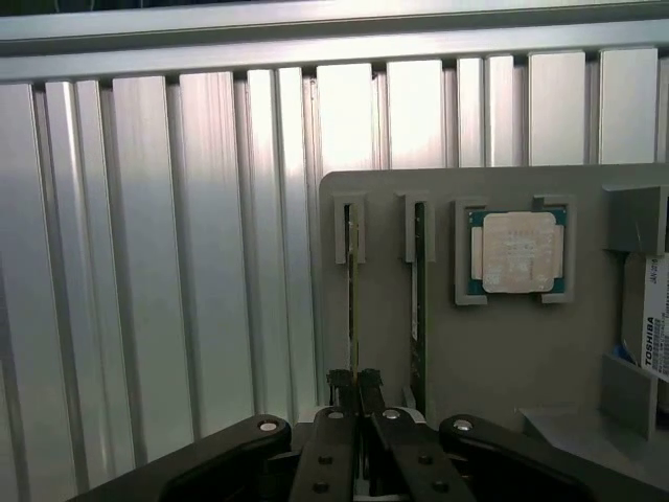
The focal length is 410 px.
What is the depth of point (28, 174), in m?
0.247
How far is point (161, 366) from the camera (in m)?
0.255
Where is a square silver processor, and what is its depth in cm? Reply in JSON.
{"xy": [521, 256], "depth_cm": 21.8}
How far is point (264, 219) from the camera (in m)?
0.246
